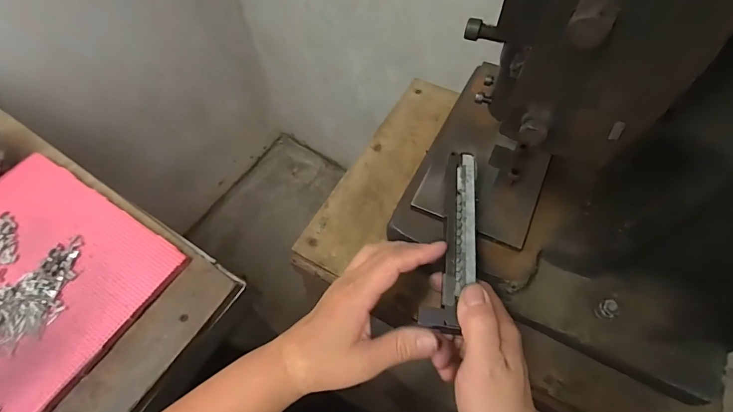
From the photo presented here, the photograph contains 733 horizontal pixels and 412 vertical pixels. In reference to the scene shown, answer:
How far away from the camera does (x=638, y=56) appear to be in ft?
0.486

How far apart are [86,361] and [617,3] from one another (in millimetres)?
468

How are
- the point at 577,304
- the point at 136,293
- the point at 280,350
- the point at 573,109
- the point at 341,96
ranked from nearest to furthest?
the point at 573,109, the point at 280,350, the point at 577,304, the point at 136,293, the point at 341,96

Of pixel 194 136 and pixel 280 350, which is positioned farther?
pixel 194 136

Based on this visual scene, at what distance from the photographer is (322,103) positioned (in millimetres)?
1176

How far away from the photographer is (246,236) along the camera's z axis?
3.963 feet

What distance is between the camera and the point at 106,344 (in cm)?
35.4

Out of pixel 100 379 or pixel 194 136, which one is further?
pixel 194 136

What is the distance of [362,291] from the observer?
0.849ft

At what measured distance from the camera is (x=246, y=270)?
1.132 m

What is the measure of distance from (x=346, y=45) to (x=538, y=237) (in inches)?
28.51

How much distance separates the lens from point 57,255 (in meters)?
0.389

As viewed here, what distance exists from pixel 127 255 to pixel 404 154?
333mm

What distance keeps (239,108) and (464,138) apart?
95.9cm

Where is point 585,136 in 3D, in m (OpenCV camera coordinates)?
(0.112, -0.036, 0.188)

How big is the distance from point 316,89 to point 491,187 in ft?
2.977

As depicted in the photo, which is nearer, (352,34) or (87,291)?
(87,291)

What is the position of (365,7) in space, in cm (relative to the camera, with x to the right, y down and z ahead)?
(-0.3, -40.5, 75.0)

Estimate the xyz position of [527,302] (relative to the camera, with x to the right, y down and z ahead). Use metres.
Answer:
(0.148, 0.089, 0.337)

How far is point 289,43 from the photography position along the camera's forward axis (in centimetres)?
100.3

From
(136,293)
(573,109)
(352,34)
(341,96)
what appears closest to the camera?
(573,109)

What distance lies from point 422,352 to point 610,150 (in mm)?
174

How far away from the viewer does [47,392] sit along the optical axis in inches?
12.90
